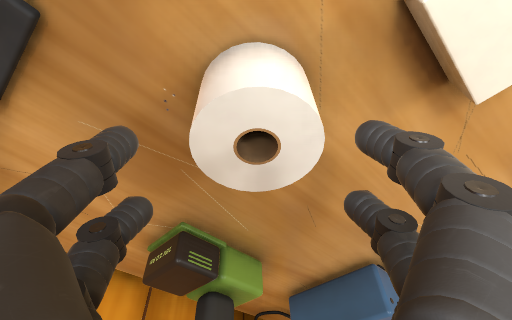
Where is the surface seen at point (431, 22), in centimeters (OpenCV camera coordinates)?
(9.7, -7.6, 15.8)

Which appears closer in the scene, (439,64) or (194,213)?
(439,64)

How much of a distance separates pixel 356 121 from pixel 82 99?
222mm

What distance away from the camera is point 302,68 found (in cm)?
20.6

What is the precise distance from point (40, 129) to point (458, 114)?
352 mm

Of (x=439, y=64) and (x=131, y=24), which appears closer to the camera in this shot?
(x=131, y=24)

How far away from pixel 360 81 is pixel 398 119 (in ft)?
0.179

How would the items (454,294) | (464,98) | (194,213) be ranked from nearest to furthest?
(454,294), (464,98), (194,213)

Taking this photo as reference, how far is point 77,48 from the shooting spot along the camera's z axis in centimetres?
19.5

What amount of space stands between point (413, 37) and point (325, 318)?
0.376 metres

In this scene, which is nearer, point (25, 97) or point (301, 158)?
point (301, 158)

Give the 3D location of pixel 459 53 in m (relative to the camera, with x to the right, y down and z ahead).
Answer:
(0.120, -0.063, 0.169)

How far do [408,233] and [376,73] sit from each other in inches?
5.53

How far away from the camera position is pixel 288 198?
1.017 ft

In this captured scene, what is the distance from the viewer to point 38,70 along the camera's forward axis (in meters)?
0.205

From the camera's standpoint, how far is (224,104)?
0.157 m

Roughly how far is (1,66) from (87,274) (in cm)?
17.9

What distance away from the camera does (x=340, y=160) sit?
27.4 centimetres

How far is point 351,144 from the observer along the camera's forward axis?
26.0cm

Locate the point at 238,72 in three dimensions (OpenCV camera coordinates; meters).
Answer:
(-0.010, -0.051, 0.165)

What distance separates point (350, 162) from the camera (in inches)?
10.86

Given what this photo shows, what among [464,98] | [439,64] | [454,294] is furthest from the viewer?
[464,98]

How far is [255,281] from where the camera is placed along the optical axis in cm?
36.4
